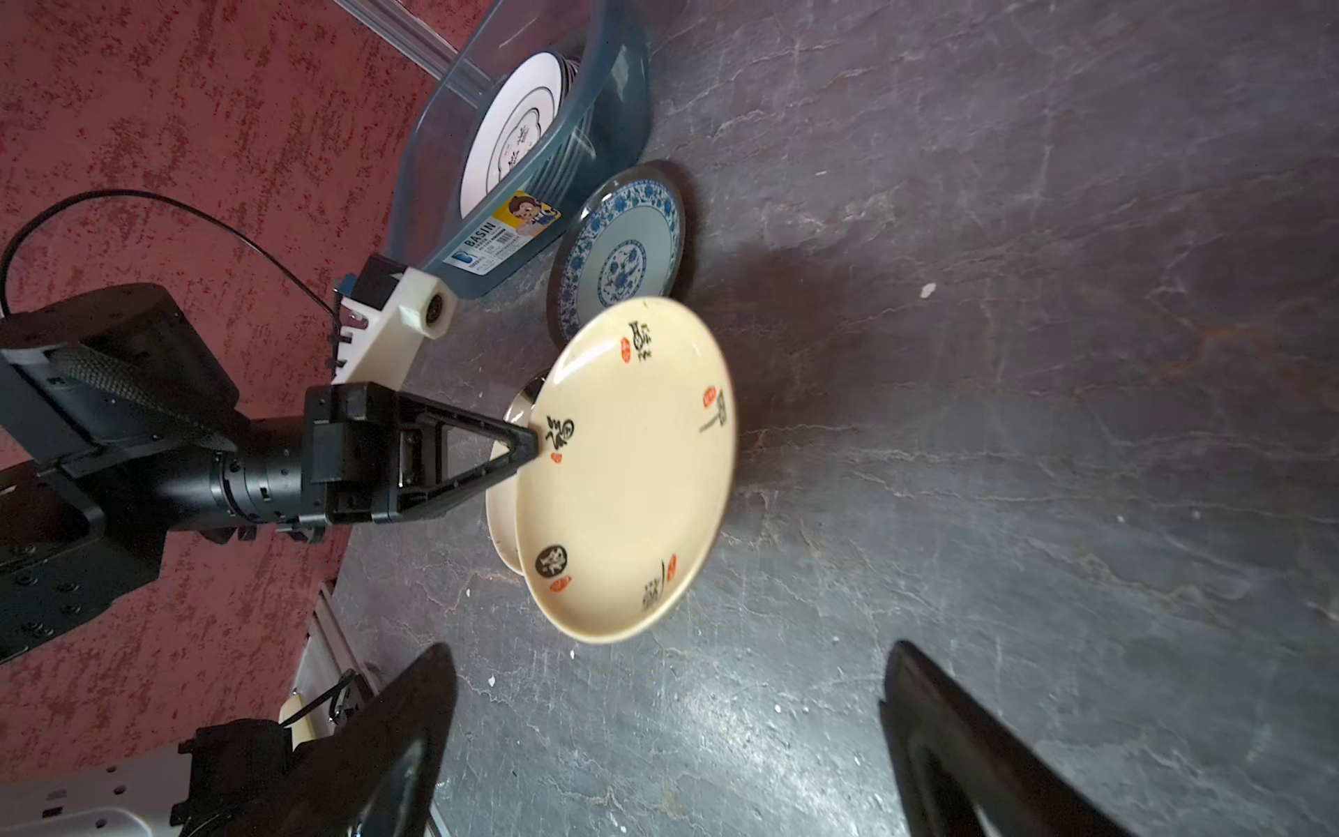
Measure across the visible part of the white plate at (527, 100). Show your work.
Real size ~ 17.6 cm
Edge pixels: (461, 213), (555, 55)
Size in pixels = sqrt((555 - 461)**2 + (213 - 55)**2) = 184 px
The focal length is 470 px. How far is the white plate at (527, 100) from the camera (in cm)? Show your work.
Depth = focal length * real size / size in pixels = 470 * 17.6 / 184 = 45.0 cm
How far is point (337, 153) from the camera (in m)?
0.622
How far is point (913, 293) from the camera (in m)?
0.227
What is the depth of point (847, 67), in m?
0.279
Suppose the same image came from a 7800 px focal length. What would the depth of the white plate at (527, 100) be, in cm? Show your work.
Depth = focal length * real size / size in pixels = 7800 * 17.6 / 184 = 746.1 cm
